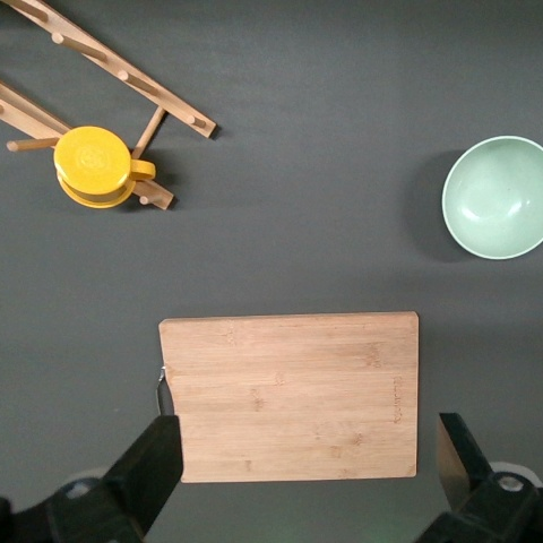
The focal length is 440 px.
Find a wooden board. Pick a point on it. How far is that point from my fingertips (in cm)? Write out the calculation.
Where the fingertips would meet: at (310, 442), depth ≈ 16.4 cm
Wooden board: at (295, 396), depth ≈ 58.2 cm
Forward = object depth - fingertip depth = 58.2 - 16.4 = 41.8 cm
Right of the fingertips ≈ -4.6 cm
Down from the fingertips ≈ 9.7 cm
Total distance = sqrt(forward^2 + right^2 + down^2) = sqrt(41.8^2 + (-4.6)^2 + 9.7^2) = 43.2 cm
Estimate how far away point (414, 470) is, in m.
0.610
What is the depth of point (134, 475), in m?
0.116
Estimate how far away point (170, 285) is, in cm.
56.0
